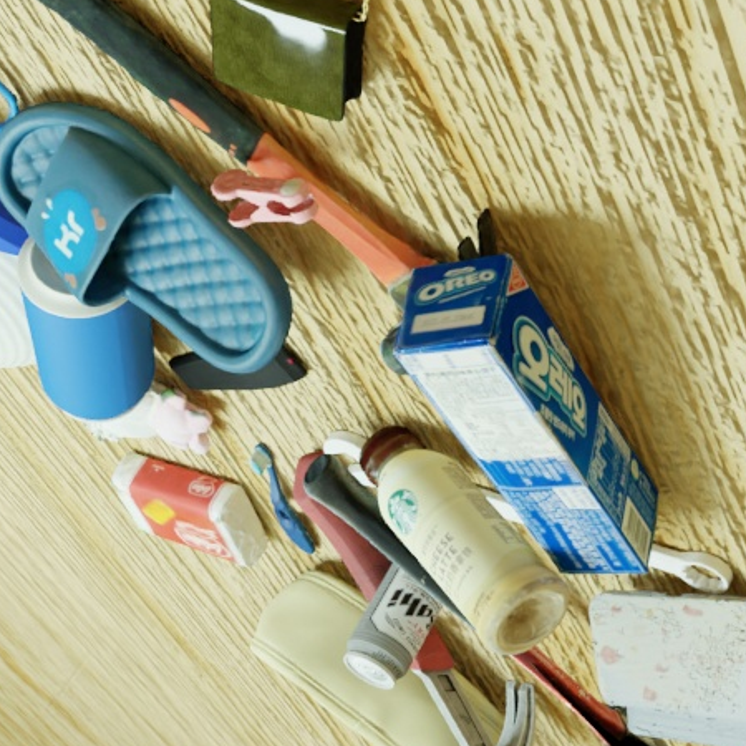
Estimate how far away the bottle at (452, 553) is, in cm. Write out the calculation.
Edges: (372, 435), (547, 637)
Actual span across the view ~ 15.8 cm
Span in the image = sqrt((547 - 372)**2 + (637 - 435)**2) = 267 px
Focal length ~ 1520 px
Distance from the camera = focal length * actual span / span in the image = 1520 * 15.8 / 267 = 89.9 cm
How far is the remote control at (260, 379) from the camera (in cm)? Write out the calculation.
Edges: (176, 375), (305, 363)
Actual span across the view ~ 8.5 cm
Span in the image = sqrt((305 - 176)**2 + (375 - 363)**2) = 130 px
Distance from the camera = focal length * actual span / span in the image = 1520 * 8.5 / 130 = 99.4 cm
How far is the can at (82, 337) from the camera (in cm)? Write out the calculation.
Edges: (28, 242), (121, 416)
Actual span across the view ~ 12.7 cm
Span in the image = sqrt((121 - 28)**2 + (416 - 242)**2) = 197 px
Distance from the camera = focal length * actual span / span in the image = 1520 * 12.7 / 197 = 98.0 cm
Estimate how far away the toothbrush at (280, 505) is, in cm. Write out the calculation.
Edges: (255, 445), (310, 554)
Actual span across the view ~ 9.0 cm
Span in the image = sqrt((310 - 255)**2 + (554 - 445)**2) = 122 px
Distance from the camera = focal length * actual span / span in the image = 1520 * 9.0 / 122 = 112.1 cm
